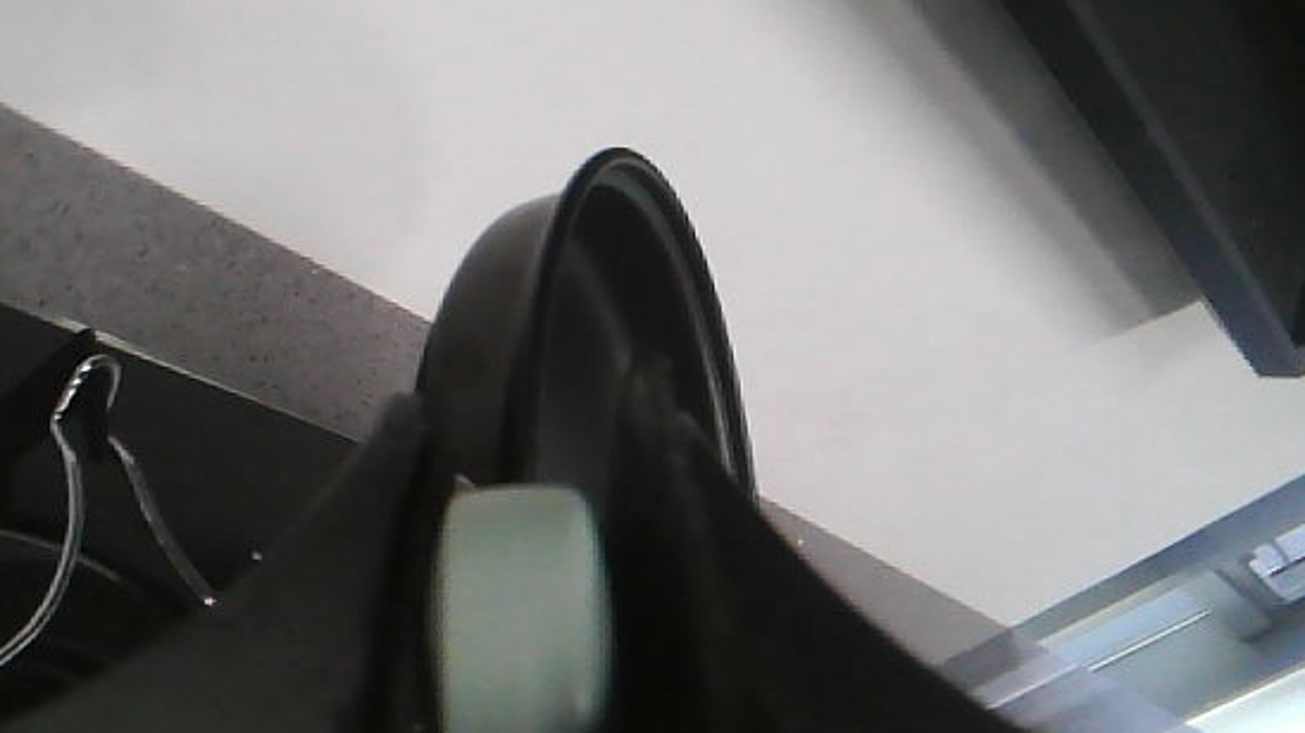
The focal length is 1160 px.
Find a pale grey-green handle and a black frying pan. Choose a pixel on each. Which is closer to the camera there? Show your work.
Pale grey-green handle: pixel (513, 643), depth ≈ 8.5 cm
Black frying pan: pixel (620, 322), depth ≈ 25.2 cm
Depths: 8.5 < 25.2
Closer: pale grey-green handle
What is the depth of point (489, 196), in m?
0.552
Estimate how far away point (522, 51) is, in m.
0.494
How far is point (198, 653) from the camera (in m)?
0.068
